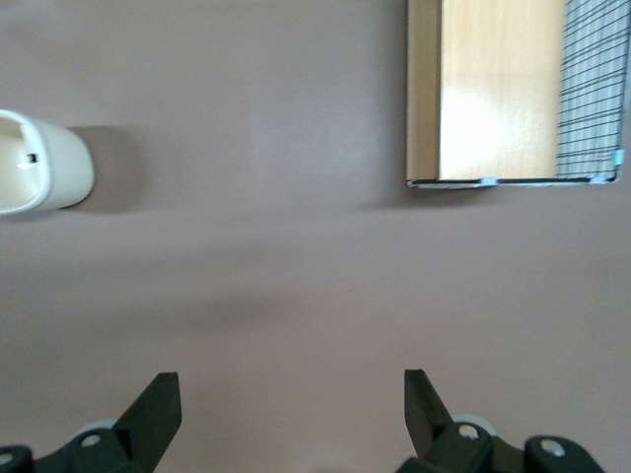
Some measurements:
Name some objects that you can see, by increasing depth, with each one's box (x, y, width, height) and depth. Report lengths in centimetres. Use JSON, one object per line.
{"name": "wooden box with wire mesh", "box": [407, 0, 224, 187], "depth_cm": 47.6}
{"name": "white cup", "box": [0, 109, 95, 106], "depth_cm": 48.1}

